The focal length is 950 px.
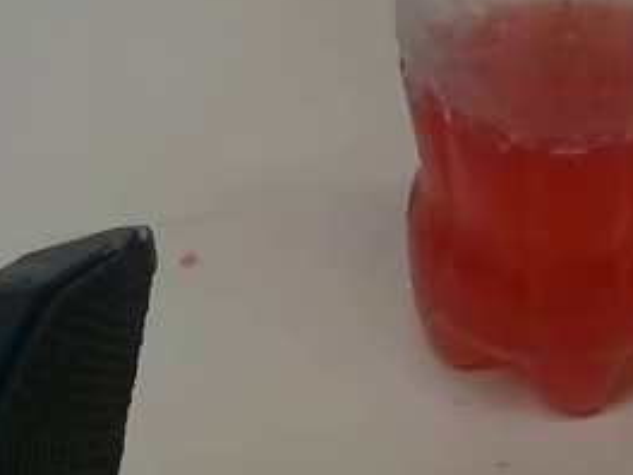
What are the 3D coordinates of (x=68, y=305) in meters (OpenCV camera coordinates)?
(-0.021, 0.006, 0.081)

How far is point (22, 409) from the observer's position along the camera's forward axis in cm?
7.2

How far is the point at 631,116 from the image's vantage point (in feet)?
0.480

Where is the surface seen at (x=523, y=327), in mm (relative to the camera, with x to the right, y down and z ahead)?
(38, 16, 172)

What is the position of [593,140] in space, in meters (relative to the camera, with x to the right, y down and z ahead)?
(0.045, -0.016, 0.148)

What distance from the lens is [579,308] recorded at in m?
0.166

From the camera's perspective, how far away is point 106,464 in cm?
9.0

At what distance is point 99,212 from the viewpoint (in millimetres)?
255

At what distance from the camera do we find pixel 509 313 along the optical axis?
0.563 feet

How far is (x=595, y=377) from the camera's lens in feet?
0.577

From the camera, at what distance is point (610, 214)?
157 millimetres

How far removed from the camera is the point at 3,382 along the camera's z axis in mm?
69
